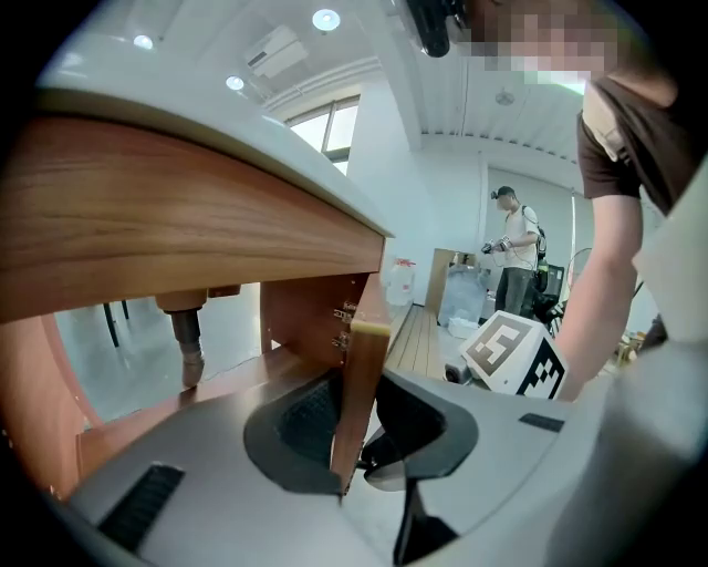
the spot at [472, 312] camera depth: 181 centimetres
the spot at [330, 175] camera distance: 12 centimetres
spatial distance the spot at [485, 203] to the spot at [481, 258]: 85 centimetres
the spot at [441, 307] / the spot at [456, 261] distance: 76 centimetres
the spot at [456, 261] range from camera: 221 centimetres
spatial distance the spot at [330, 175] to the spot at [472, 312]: 227 centimetres
